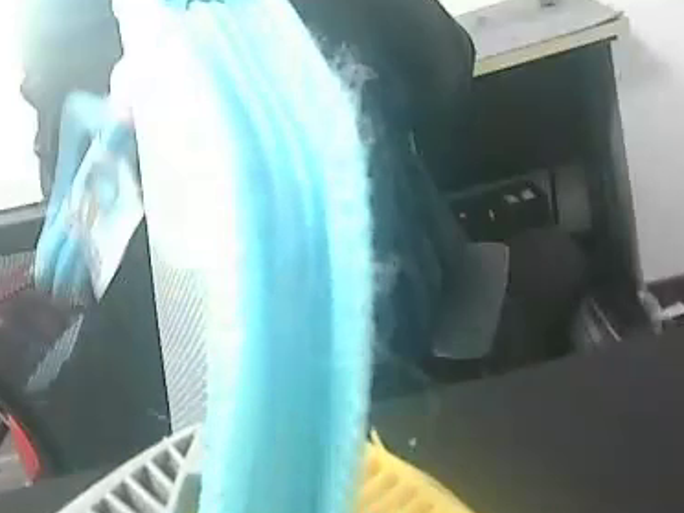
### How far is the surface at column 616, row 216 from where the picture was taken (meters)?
1.72 meters.

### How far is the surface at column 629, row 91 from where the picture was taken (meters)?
1.75 meters.

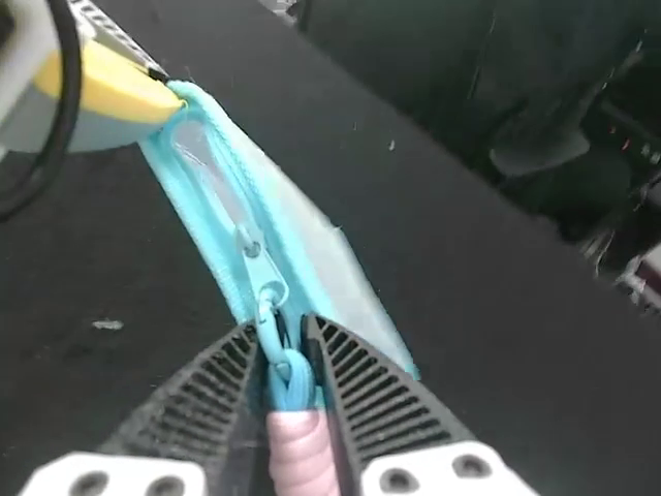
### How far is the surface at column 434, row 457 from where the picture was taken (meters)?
0.08 meters.

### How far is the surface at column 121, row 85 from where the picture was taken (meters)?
0.11 meters.

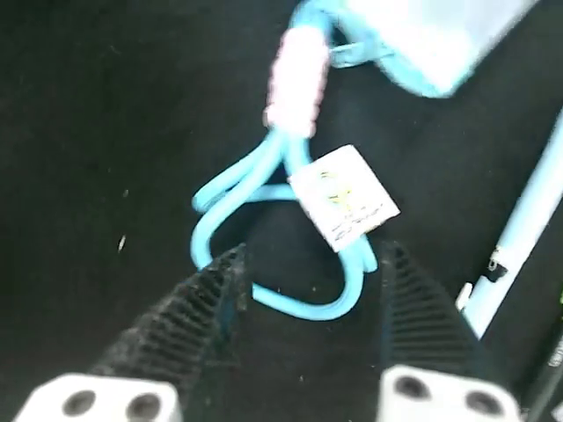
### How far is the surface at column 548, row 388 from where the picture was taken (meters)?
0.17 meters.

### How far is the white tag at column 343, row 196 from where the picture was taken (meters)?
0.15 meters.

